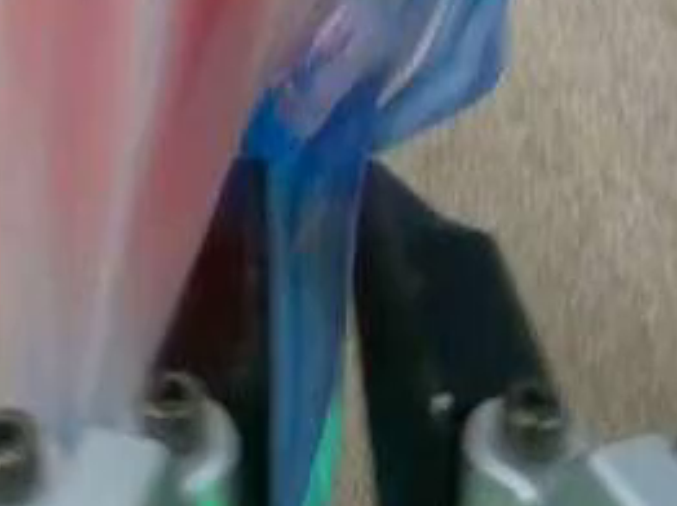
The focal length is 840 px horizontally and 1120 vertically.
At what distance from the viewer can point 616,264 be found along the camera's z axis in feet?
1.240

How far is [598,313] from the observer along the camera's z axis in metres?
0.367

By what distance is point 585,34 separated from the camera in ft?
1.411

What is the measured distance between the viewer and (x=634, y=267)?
1.242 ft

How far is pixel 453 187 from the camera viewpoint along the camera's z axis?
15.27 inches
